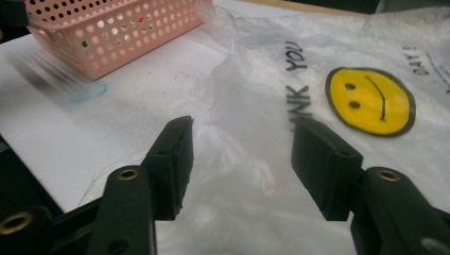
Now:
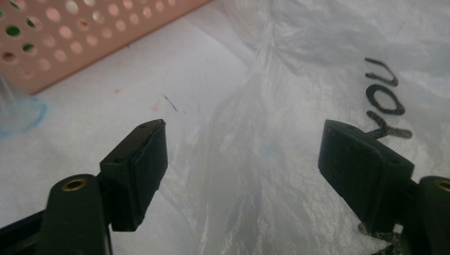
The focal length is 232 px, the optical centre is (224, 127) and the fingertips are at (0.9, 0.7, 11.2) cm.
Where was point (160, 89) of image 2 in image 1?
[176, 69]
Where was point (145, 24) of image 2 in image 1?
[159, 40]
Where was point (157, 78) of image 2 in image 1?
[173, 65]
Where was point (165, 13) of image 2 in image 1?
[170, 33]
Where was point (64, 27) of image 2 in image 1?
[109, 43]
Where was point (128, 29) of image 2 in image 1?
[150, 42]
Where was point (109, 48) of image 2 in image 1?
[139, 54]
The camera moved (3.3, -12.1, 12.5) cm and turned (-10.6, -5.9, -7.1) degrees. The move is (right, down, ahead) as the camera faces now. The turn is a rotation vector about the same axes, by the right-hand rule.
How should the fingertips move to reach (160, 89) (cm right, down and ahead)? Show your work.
Same point in image 1: (176, 69)
Lens distortion: small
With the camera's turn undone = (176, 69) rotated by (10.6, 5.9, 7.1) degrees = (209, 17)
Parallax in y = 17 − 89 = -72 px
Pixels from centre = 17 − 127 = -110 px
Depth = (focal length × move down − pixels from centre × move ahead) / parallax = (232 × (-12.1) − (-110) × 12.5) / (-72) = (-2807.2 − (-1375)) / (-72) = -1432.2 / (-72) = 19.9 cm
Right of the camera = (x − centre x) × depth / focal length = (160 − 224) × 19.9 / 232 = -5.5 cm
Down from the camera = (y − centre y) × depth / focal length = (89 − 127) × 19.9 / 232 = -3.3 cm
Offset = (right, down, depth) − fingertips = (-5.5, -3.3, 19.9) − (0.9, 0.7, 11.2) = (-6.4, -4.0, 8.7) cm
Would closing now pinch that exact spot? no
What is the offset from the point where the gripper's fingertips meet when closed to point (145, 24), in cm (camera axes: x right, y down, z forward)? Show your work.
Same point in image 1: (159, 40)
Lens distortion: small
With the camera's turn undone = (159, 40) rotated by (10.6, 5.9, 7.1) degrees = (194, -17)
Parallax in x = 194 − 145 = 49 px
Pixels from centre = 194 − 224 = -30 px
Depth = (focal length × move right − pixels from centre × move ahead) / parallax = (232 × 3.3 − (-30) × 12.5) / 49 = (765.6 − (-375)) / 49 = 1140.6 / 49 = 23.3 cm
Right of the camera = (x − centre x) × depth / focal length = (145 − 224) × 23.3 / 232 = -7.9 cm
Down from the camera = (y − centre y) × depth / focal length = (24 − 127) × 23.3 / 232 = -10.3 cm
Offset = (right, down, depth) − fingertips = (-7.9, -10.3, 23.3) − (0.9, 0.7, 11.2) = (-8.8, -11.0, 12.1) cm
Would closing now pinch that exact spot? no
